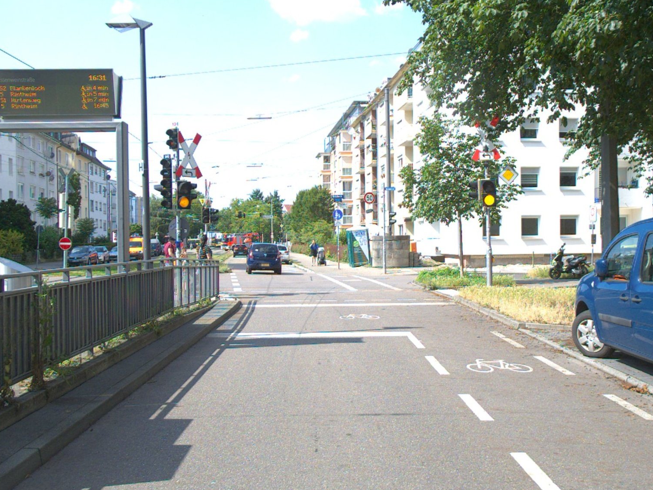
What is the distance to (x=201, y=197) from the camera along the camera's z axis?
119 ft

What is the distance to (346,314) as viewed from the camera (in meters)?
14.4

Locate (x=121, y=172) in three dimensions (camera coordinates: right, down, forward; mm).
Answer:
(-2799, -949, 9638)

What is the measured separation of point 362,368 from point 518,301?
23.1 feet

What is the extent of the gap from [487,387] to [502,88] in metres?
11.3

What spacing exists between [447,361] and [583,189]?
117 feet

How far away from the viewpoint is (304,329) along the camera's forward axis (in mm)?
12128

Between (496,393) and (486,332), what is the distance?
4.60 metres

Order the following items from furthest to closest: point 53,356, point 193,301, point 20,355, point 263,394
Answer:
point 193,301, point 263,394, point 53,356, point 20,355

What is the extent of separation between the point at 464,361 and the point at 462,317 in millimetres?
4870

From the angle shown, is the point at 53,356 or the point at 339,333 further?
the point at 339,333

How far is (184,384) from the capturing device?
7.48 metres

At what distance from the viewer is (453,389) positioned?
23.5 feet

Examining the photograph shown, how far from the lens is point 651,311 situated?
733 centimetres

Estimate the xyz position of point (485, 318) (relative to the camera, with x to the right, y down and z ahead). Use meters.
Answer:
(3.11, 1.37, 13.59)

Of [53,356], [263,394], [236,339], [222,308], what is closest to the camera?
[53,356]

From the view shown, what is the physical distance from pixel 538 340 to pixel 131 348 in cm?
599

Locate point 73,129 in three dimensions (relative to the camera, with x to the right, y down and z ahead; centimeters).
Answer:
(-349, -152, 972)

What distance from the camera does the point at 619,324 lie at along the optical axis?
825 cm

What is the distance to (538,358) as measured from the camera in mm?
9195

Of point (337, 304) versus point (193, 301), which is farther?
point (337, 304)

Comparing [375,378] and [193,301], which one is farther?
[193,301]

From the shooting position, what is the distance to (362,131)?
79.2 meters
